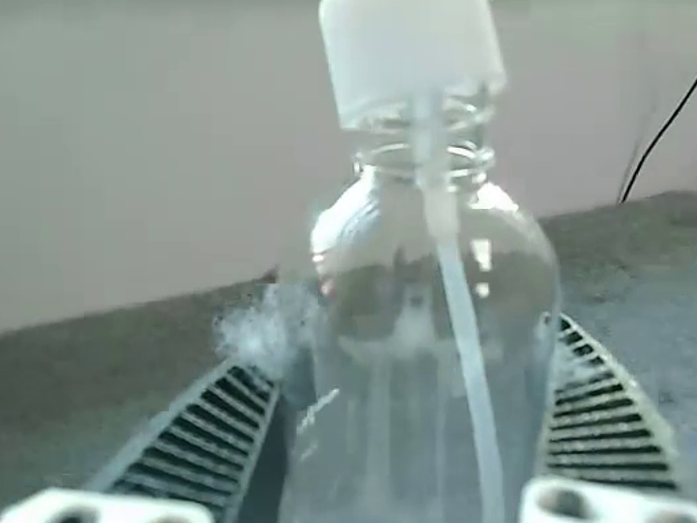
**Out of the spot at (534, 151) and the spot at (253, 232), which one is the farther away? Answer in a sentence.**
Between the spot at (534, 151) and the spot at (253, 232), the one lying at greater depth is the spot at (534, 151).

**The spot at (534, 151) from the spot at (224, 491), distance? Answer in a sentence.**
Measured in 3D, the distance from the spot at (534, 151) to the spot at (224, 491) is 19.7 in.

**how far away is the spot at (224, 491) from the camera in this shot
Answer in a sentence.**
In this image, the depth of the spot at (224, 491) is roughly 3.5 in.

